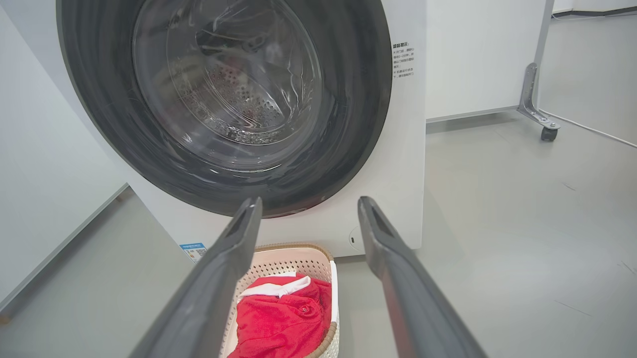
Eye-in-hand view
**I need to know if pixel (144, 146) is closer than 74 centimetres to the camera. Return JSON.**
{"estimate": true}

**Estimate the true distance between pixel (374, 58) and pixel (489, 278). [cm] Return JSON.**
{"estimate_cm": 48.8}

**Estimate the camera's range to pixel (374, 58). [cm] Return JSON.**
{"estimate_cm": 33.6}

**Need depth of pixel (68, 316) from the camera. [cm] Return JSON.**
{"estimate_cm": 74.4}

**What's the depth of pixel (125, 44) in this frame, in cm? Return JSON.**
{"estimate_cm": 35.5}

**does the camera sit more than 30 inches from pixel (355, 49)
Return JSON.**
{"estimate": false}

